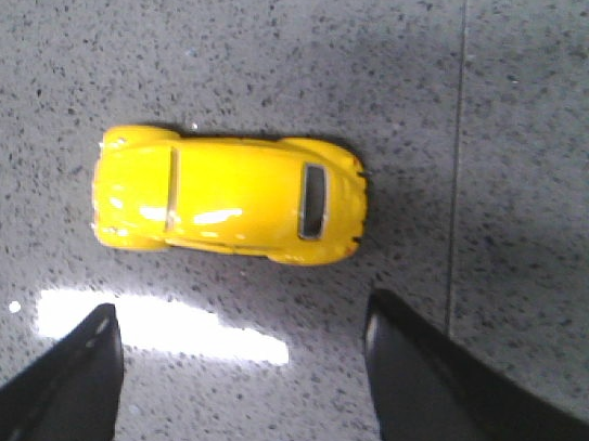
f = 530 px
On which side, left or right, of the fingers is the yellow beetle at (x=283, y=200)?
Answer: right
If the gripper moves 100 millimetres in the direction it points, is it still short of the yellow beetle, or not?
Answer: No.
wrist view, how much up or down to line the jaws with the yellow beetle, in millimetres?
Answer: up 4
